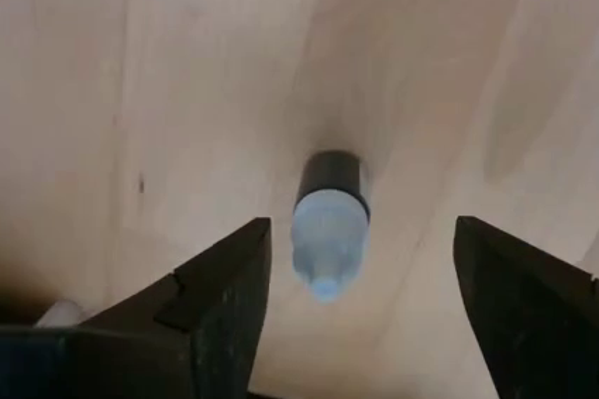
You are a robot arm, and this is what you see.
> What is the distance between the camera and the small bottle located at (329, 229)? Measure in inches.
4
